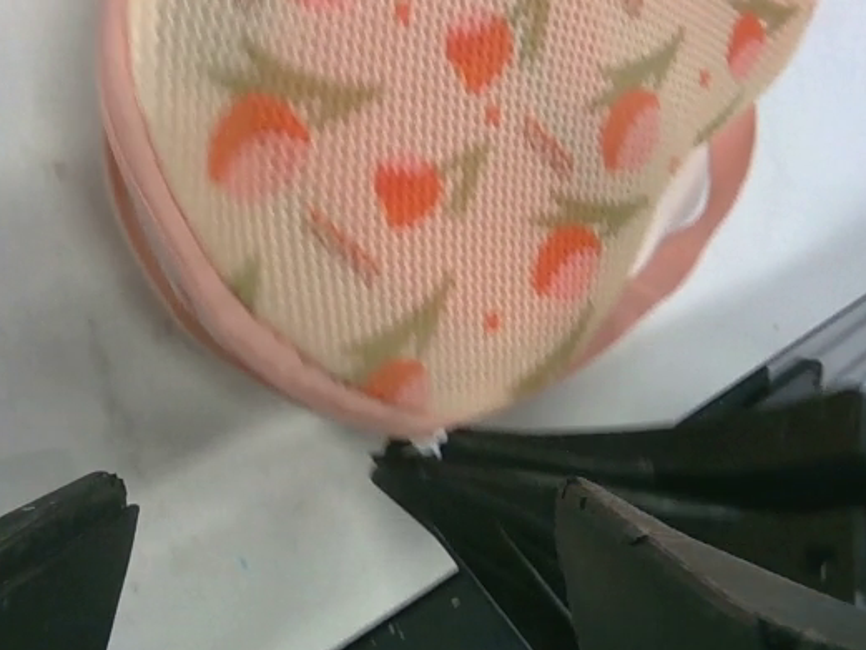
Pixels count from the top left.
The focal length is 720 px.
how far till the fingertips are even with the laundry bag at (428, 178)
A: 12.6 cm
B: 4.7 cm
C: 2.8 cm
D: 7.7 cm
D
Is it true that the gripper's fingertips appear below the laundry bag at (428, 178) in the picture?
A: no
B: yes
B
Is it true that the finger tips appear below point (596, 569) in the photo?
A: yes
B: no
B
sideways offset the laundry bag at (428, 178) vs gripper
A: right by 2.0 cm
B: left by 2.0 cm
A
